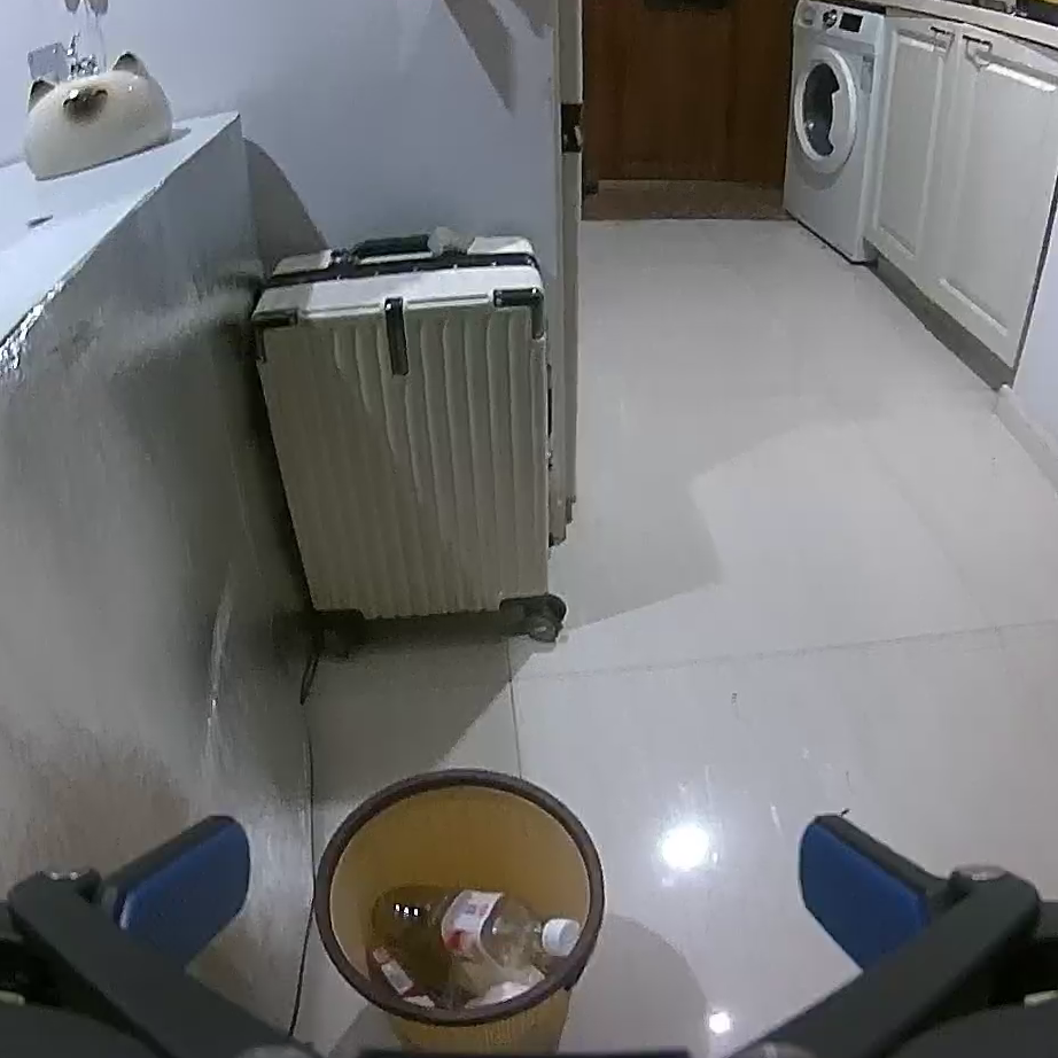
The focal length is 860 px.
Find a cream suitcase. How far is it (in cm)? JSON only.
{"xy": [414, 436], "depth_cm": 102.3}
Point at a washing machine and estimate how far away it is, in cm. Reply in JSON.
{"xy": [830, 125], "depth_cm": 230.8}
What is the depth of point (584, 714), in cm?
116.9
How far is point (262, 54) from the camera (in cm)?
86.9
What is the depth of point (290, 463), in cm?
103.4
